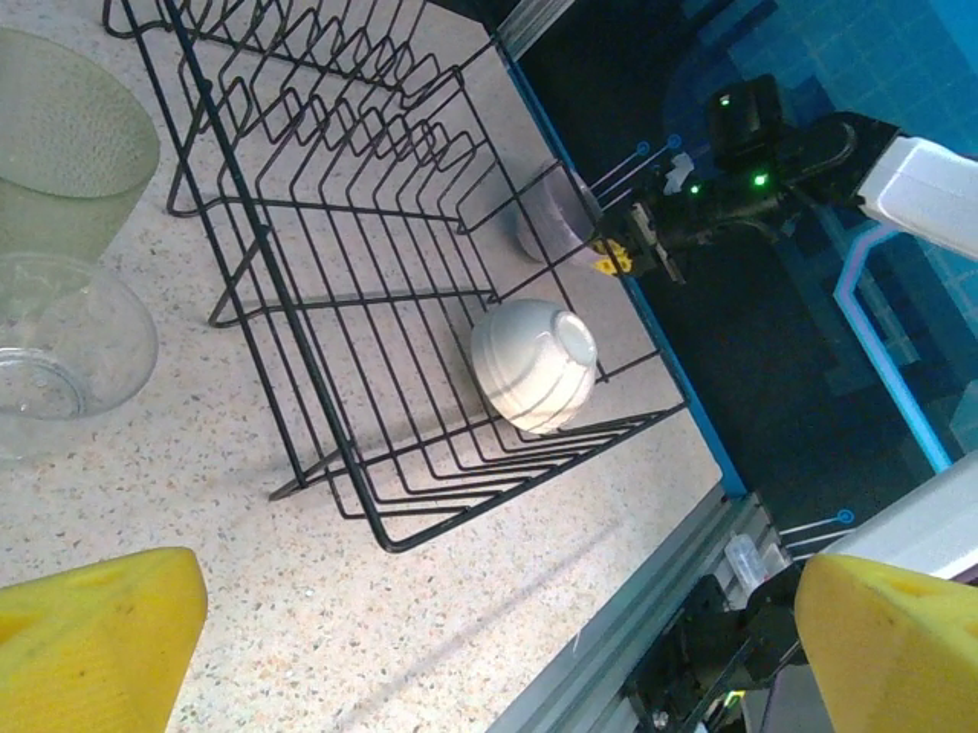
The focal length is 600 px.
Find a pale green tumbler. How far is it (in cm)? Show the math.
Pixel: (80, 144)
Opposite edges: (79, 55), (79, 258)
Size in pixels = 258 − 55 = 203 px
Real size ≈ 8.3 cm
Distance from the camera = focal length × real size ÷ size in pixels = 600 × 8.3 ÷ 203 = 24.5 cm
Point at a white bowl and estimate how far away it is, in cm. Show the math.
Pixel: (535, 351)
Opposite edges: (488, 315), (579, 405)
Size in pixels = √((579 − 488)² + (405 − 315)²) = 128 px
Real size ≈ 10.2 cm
Distance from the camera = focal length × real size ÷ size in pixels = 600 × 10.2 ÷ 128 = 47.8 cm
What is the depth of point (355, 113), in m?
0.545
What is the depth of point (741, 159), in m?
0.523
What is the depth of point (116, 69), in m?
0.391
